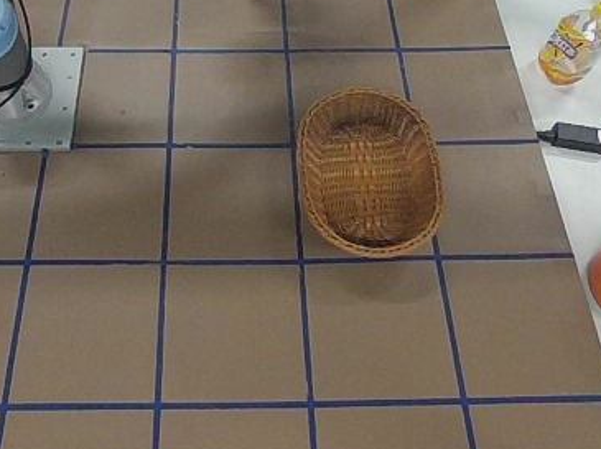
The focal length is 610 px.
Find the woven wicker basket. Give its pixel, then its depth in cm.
(371, 173), 112.7 cm
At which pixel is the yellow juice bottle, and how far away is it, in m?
(577, 41), 1.257 m
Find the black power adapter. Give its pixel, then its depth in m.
(577, 137), 1.252 m
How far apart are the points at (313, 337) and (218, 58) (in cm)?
61.5
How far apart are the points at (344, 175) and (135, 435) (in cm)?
56.9
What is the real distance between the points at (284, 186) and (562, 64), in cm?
70.2
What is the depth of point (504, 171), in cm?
114.6
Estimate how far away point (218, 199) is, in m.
1.124
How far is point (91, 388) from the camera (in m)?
0.958
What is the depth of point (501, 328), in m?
0.999
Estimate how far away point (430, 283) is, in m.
1.038
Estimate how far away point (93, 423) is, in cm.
93.2
